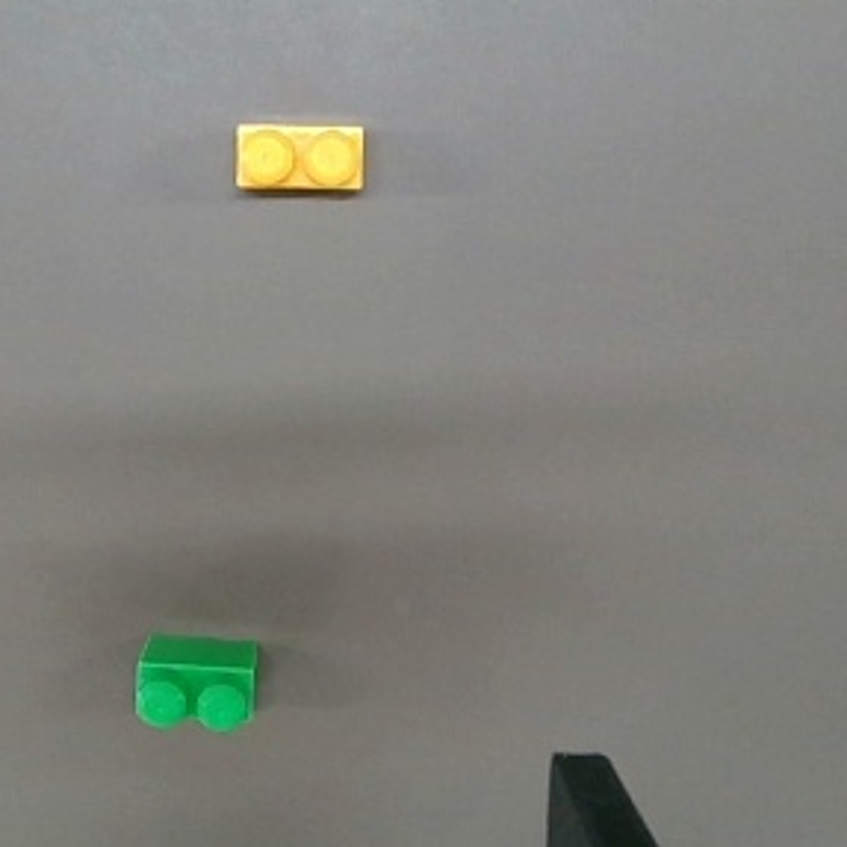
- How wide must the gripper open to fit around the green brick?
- 4.5 cm
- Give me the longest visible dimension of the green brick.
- 6.4 cm
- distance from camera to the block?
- 56.1 cm
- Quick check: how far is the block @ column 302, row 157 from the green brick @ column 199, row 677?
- 27.8 cm
